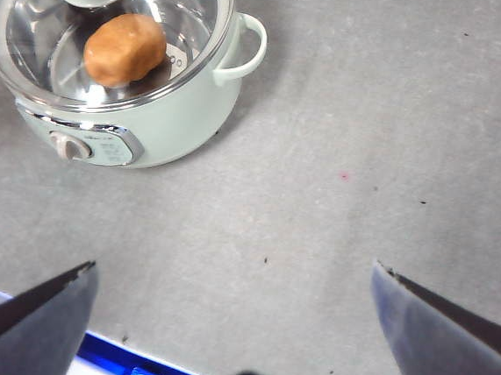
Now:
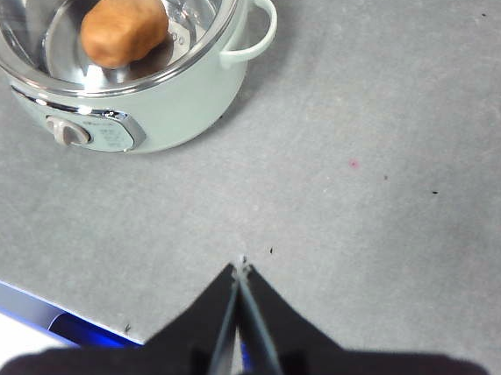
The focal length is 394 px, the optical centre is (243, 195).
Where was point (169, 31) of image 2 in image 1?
[168, 53]
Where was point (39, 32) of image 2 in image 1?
[45, 55]
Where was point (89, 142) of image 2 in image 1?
[90, 156]
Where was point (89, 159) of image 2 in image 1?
[89, 175]
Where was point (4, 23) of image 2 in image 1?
[13, 46]
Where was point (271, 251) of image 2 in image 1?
[265, 260]
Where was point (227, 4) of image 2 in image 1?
[220, 26]
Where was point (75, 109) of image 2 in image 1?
[78, 125]
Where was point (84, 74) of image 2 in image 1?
[87, 93]
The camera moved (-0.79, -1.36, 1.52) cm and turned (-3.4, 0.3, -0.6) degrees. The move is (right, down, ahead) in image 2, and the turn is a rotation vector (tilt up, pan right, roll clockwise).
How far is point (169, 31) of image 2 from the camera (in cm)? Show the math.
Match in image 1: (168, 53)
Lens distortion: small
Without the rotation = (168, 53) rotated by (3.4, -0.3, 0.6) degrees = (166, 25)
Parallax in y = 25 - 31 = -6 px, too small to triangulate
Depth ≈ 44.0 cm
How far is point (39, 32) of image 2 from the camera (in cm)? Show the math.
Match in image 1: (45, 55)
Lens distortion: small
Without the rotation = (45, 55) rotated by (3.4, -0.3, 0.6) degrees = (39, 25)
Parallax in y = 25 - 32 = -7 px, too small to triangulate
Depth ≈ 42.4 cm
